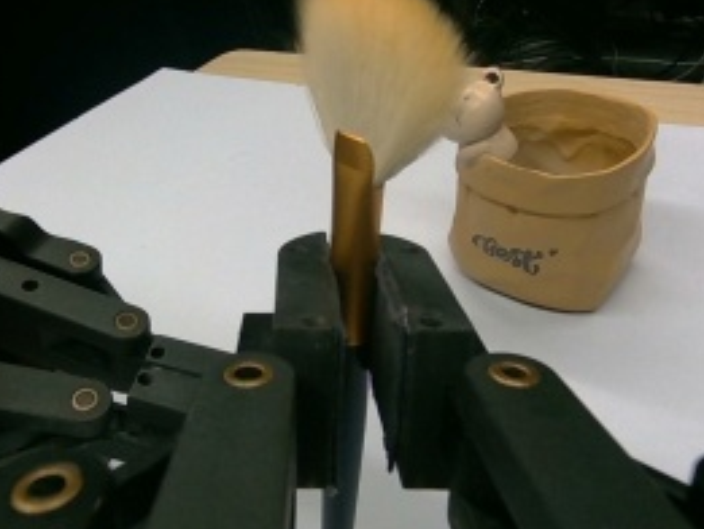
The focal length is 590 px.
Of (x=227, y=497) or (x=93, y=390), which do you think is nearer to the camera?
(x=227, y=497)

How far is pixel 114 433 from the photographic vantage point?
11.0cm

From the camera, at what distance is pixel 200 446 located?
56mm

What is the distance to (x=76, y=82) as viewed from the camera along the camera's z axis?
1.29 meters

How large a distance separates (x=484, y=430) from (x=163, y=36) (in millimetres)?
1608

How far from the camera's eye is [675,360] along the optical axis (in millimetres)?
249

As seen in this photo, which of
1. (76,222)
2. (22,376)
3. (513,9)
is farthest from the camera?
(513,9)

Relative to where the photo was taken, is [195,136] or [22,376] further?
[195,136]

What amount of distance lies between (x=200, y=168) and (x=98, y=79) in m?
1.09

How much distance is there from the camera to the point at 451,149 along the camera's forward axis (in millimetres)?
397

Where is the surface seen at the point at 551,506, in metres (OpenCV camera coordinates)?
(0.017, 0.021, 0.053)

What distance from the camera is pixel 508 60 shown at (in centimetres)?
186.6

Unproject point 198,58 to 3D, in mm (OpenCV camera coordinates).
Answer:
(-431, -578, 1591)

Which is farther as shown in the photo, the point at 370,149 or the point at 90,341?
the point at 90,341

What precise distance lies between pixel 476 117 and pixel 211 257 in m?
0.19

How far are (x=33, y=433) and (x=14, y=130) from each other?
132.1cm

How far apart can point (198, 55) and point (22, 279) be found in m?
1.62

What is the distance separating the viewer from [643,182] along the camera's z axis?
0.24 meters

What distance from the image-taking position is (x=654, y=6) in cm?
180.4

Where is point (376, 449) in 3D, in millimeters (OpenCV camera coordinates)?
(9, 74, 241)

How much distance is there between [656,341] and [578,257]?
4.9cm

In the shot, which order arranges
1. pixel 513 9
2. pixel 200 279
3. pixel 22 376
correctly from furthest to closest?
pixel 513 9
pixel 200 279
pixel 22 376

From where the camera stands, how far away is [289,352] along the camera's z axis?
75 mm
